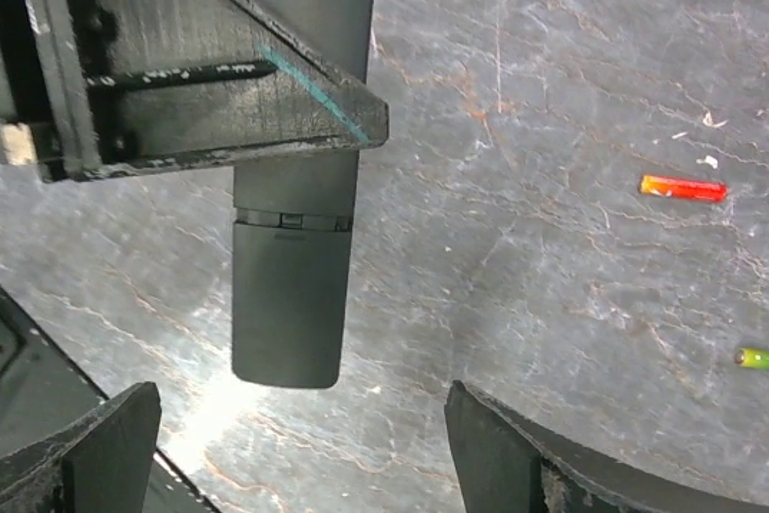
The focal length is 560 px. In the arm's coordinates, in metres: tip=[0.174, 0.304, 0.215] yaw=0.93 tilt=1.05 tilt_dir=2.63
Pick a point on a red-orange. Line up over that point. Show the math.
Red-orange: at (682, 189)
Spot straight below the gripper: (375, 404)
Offset right in the picture ≈ 0.178 m
Offset up in the picture ≈ 0.116 m
Picture right, in the arm's axes = (cos(yaw), sin(yaw)) = (cos(0.93), sin(0.93)) = (0.598, 0.802)
Picture up, in the arm's axes = (-sin(yaw), cos(yaw)) = (-0.802, 0.598)
Move = offset right × picture right + offset up × picture up = 0.178 × (0.598, 0.802) + 0.116 × (-0.802, 0.598) = (0.013, 0.212) m
New position = tip + move = (0.174, 0.304) + (0.013, 0.212) = (0.187, 0.516) m
Distance to move = √(0.013² + 0.212²) = 0.212 m
Already lined up (within 0.02 m)? 0.212 ≥ 0.02, so no
